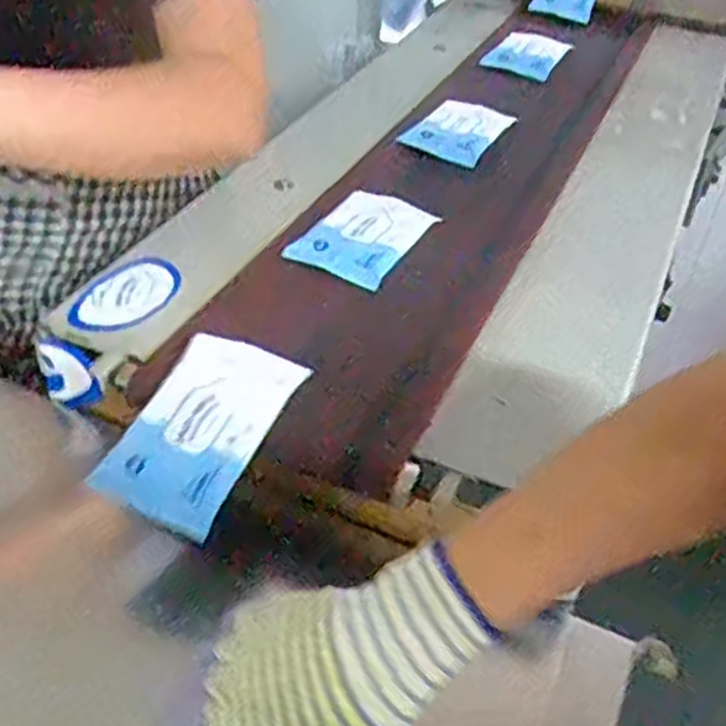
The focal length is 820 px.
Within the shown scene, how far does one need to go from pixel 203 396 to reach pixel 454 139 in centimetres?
53.6

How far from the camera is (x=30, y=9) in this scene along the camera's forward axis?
77.0cm

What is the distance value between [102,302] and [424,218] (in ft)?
1.024

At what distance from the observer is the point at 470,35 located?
5.724 ft

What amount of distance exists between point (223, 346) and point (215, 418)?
0.219 ft

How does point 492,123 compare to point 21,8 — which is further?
point 492,123

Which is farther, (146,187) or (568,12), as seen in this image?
(568,12)

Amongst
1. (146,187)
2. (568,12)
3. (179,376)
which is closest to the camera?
(179,376)

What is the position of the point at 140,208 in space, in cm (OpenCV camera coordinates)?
(-24.8, -17.2, 92.5)

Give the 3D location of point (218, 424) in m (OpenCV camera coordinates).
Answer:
(-0.094, 0.040, 0.535)

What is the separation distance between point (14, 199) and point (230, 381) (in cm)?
45.6

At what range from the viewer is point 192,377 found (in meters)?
0.561

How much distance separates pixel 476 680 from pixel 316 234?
400 mm

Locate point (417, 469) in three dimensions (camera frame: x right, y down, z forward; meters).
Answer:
(0.035, 0.069, 0.537)

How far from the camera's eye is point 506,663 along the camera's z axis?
0.579 m

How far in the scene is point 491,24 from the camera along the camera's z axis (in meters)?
1.682

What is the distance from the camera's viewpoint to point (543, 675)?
0.572 metres

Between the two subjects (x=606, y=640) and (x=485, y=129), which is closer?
(x=606, y=640)

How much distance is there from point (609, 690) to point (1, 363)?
2.262ft

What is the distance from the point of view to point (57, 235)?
2.916ft

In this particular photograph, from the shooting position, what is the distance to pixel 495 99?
131.1cm

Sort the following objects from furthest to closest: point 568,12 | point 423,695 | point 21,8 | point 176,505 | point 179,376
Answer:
point 568,12
point 21,8
point 179,376
point 176,505
point 423,695

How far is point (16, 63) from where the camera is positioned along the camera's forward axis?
0.798m
